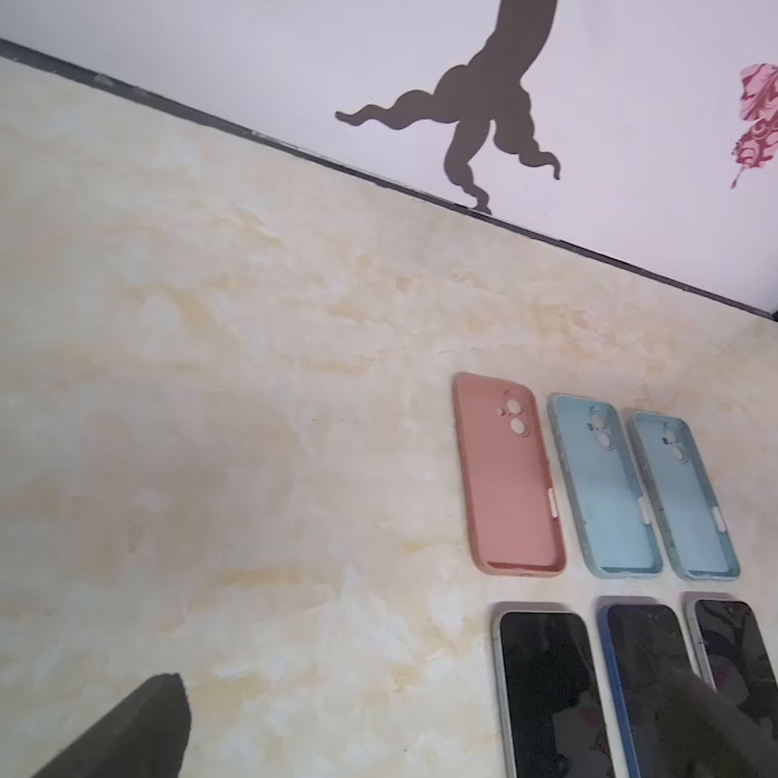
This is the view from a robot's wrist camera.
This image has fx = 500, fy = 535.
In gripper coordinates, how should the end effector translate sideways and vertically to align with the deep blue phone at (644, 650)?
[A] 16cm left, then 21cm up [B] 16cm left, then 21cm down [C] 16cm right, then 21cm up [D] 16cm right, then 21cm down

D

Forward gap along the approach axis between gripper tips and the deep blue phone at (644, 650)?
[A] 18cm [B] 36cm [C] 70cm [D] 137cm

A

